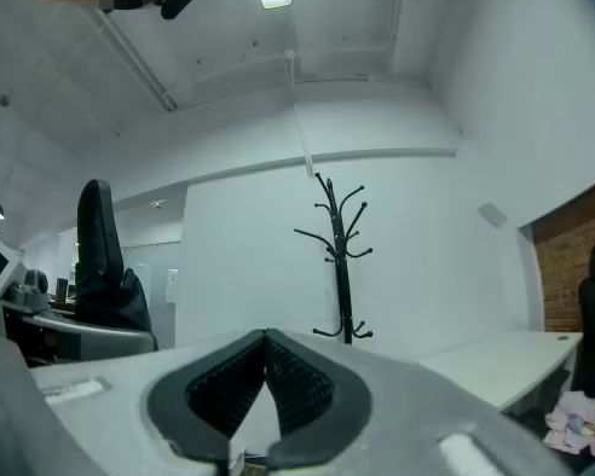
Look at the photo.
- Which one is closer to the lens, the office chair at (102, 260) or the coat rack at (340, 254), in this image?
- The office chair
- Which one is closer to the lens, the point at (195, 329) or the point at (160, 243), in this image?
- The point at (195, 329)
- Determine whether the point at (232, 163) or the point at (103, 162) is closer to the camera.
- The point at (232, 163)
